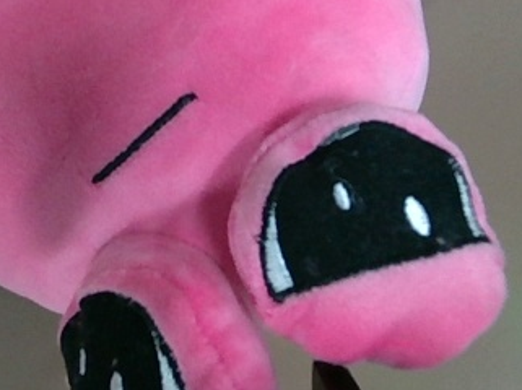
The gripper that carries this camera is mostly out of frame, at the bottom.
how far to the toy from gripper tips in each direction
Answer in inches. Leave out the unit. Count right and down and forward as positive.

0.5, -2.3, -0.1

